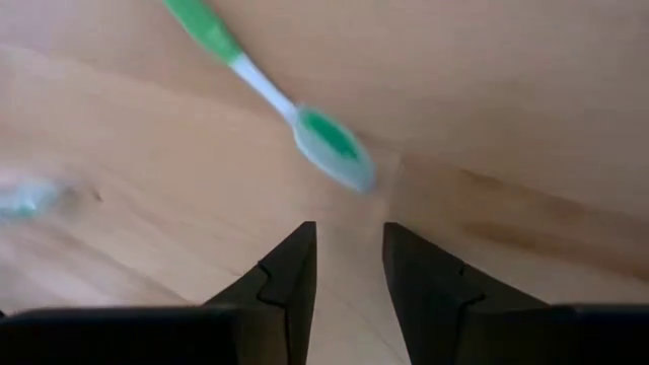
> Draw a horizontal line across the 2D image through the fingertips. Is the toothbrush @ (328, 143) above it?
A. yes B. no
A.
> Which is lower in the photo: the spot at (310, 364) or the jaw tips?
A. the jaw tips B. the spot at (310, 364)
B.
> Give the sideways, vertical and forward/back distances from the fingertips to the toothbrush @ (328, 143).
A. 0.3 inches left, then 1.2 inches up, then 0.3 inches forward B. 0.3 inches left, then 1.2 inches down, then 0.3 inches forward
A.
